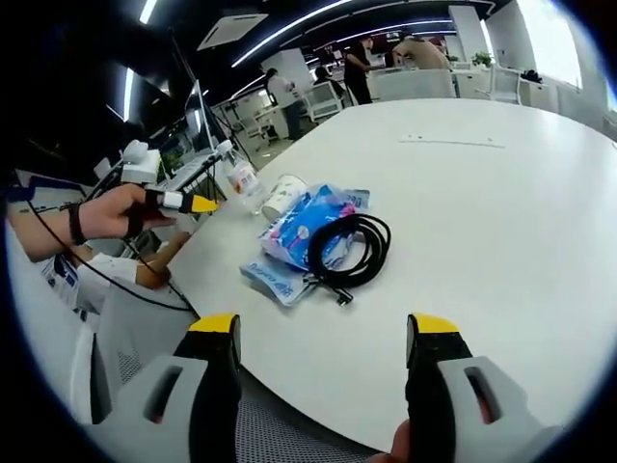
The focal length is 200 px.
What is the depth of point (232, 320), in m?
0.093
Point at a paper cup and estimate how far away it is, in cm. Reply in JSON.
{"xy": [290, 187], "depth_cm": 36.4}
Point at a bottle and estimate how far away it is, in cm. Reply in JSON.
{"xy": [241, 174], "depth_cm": 38.8}
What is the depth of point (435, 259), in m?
0.214
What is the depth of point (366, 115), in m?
0.793
